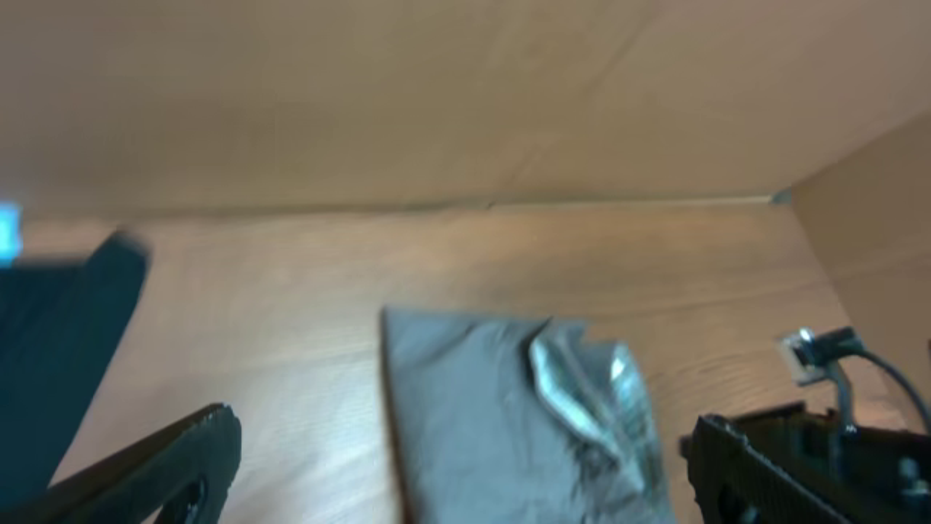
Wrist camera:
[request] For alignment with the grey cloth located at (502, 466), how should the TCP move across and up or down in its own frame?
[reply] Right 3.3cm and down 29.4cm.
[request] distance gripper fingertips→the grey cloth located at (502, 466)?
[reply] About 38.3cm.
